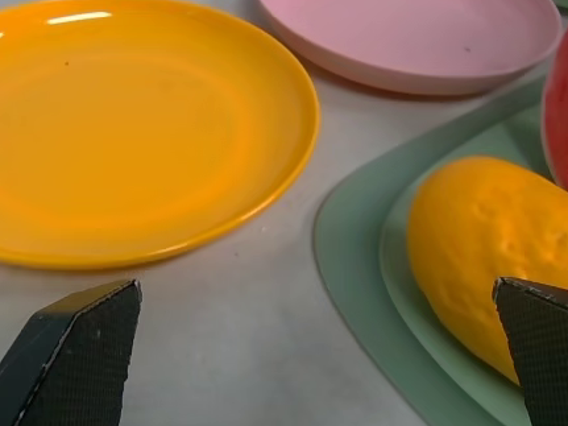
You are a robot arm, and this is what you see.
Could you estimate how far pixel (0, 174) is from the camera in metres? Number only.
0.218
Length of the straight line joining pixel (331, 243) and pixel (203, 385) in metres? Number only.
0.078
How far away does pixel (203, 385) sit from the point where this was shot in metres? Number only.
0.164
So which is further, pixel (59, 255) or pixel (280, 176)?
pixel (280, 176)
